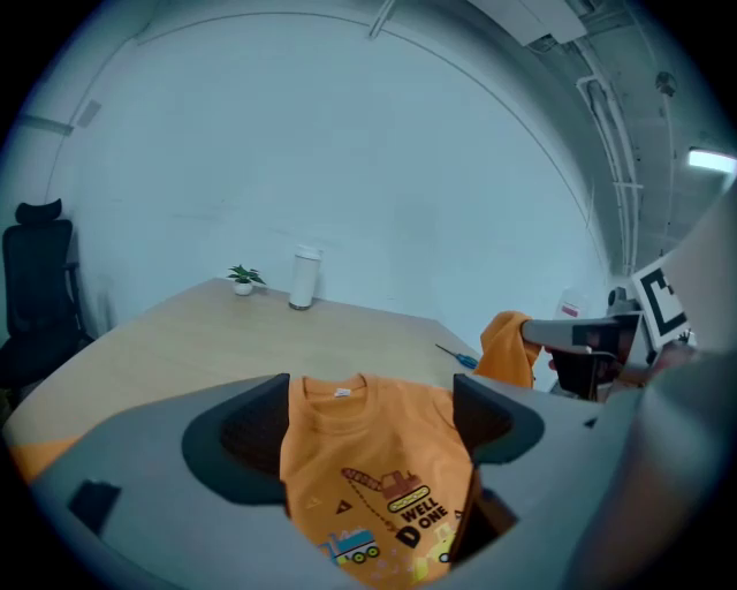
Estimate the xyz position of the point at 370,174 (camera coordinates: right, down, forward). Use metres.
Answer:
(-0.005, -0.437, 0.565)

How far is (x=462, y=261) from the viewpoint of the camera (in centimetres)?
77.4

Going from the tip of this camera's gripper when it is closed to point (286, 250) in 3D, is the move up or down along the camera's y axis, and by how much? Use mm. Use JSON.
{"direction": "up", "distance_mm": 208}

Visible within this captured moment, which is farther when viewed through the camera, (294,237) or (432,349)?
(294,237)

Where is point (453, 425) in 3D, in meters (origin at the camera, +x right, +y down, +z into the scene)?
(0.129, 0.210, 0.222)

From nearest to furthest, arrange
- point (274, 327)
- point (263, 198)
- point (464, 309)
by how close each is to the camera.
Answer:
1. point (274, 327)
2. point (263, 198)
3. point (464, 309)

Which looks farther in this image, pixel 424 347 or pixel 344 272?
pixel 344 272

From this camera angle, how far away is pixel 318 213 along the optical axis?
1.865ft

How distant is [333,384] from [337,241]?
492 mm

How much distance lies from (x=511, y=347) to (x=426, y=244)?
23.61 inches

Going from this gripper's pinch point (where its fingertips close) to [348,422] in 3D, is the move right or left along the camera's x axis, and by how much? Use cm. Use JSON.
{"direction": "left", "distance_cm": 4.0}

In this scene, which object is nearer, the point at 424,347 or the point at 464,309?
the point at 424,347

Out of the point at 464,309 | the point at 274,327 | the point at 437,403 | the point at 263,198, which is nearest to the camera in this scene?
the point at 437,403

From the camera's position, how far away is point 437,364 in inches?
17.12

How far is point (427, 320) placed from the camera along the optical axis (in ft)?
2.56

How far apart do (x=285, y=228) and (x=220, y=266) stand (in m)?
0.29

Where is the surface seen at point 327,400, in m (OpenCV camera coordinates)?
(-0.065, 0.157, 0.228)

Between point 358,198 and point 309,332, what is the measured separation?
48.6cm

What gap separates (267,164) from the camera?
0.47m

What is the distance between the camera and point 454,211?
688 mm

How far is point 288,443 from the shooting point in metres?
0.15

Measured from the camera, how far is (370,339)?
0.47 meters

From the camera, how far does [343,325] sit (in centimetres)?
51.1

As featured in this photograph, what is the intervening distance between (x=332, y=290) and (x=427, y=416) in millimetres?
535

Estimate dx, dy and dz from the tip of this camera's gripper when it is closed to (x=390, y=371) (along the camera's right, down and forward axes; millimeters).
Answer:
(34, 116, 247)

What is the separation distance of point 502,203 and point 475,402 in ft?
3.51

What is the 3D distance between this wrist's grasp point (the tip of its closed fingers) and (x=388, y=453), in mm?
160
